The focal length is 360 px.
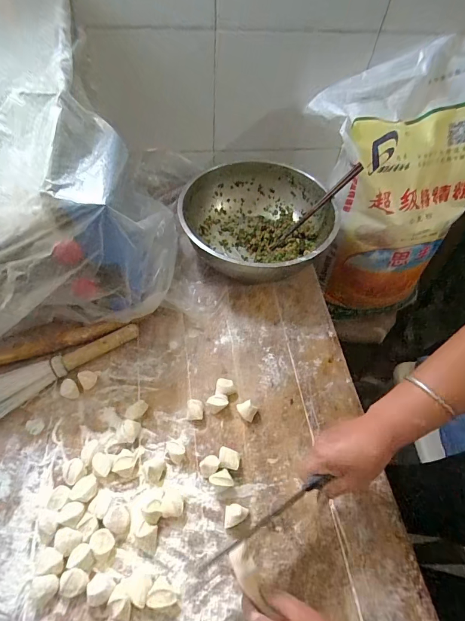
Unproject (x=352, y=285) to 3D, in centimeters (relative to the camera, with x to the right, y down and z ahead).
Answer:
(32.1, -6.8, 96.5)

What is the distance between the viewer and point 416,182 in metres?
0.77

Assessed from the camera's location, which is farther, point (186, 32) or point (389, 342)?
point (389, 342)

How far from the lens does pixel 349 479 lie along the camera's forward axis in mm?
423

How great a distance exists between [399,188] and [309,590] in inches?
28.58

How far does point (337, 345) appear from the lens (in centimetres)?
64.7

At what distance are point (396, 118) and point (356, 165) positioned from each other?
189 mm

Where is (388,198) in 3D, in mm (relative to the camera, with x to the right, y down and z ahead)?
(331, -237, 768)

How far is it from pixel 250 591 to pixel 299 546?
8.5cm

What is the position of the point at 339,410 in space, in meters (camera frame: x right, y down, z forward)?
(0.172, 0.159, 0.579)

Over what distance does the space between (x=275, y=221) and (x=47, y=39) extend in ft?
1.64

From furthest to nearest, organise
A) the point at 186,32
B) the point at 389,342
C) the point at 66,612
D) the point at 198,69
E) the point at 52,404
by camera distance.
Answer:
the point at 389,342
the point at 198,69
the point at 186,32
the point at 52,404
the point at 66,612

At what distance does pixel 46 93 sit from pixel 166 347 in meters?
0.41

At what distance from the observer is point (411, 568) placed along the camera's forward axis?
0.46 metres

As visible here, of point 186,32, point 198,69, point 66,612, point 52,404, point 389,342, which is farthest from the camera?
point 389,342

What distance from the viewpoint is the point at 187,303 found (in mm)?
667

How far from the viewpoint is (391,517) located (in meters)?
0.49

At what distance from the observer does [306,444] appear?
545 millimetres

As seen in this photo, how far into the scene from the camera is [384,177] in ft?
2.47

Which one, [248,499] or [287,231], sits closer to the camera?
[248,499]

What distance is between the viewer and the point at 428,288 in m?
1.28

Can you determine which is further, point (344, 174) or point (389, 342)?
point (389, 342)

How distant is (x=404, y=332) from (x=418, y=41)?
0.93 m
